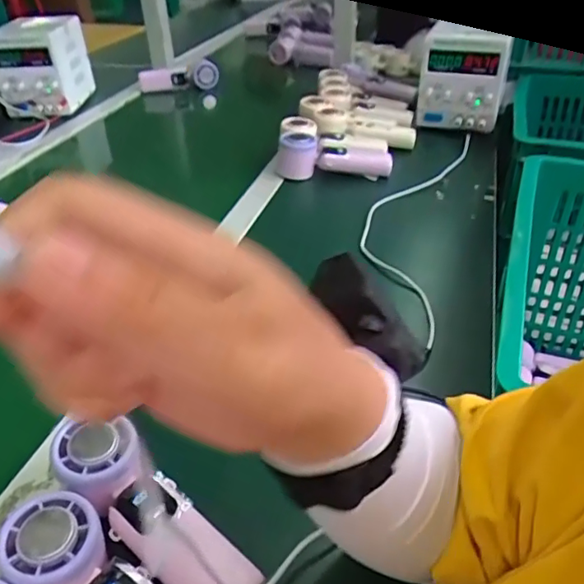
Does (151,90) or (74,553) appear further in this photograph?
(151,90)

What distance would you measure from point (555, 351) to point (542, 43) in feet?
1.614

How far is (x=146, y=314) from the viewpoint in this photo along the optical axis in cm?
11.9

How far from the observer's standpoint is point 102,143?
127.3 centimetres

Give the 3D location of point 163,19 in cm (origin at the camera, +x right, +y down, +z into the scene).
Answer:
(-31.0, -65.6, 129.5)

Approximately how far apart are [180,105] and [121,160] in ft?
0.667

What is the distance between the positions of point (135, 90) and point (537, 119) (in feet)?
2.851

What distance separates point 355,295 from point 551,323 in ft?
2.386

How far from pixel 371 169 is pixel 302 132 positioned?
0.123 metres

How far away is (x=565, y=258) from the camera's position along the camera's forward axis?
77.7cm

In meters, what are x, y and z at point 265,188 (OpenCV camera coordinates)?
(-0.042, -0.162, 0.849)

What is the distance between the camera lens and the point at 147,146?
134.2cm

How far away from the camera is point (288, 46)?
5.085ft

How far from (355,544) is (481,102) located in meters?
0.760

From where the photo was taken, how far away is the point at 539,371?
809 mm

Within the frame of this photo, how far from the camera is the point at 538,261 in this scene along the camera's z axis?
79.2 cm

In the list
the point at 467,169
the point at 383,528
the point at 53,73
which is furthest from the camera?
the point at 53,73

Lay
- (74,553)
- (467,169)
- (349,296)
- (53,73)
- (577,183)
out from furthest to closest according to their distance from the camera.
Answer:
(53,73), (467,169), (577,183), (74,553), (349,296)

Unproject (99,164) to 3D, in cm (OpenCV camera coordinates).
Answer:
(-45.5, -30.0, 126.9)

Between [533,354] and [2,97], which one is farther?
[2,97]

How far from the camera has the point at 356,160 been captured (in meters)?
0.776

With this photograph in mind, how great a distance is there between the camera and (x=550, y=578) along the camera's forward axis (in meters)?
0.211

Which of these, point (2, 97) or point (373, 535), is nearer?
point (373, 535)
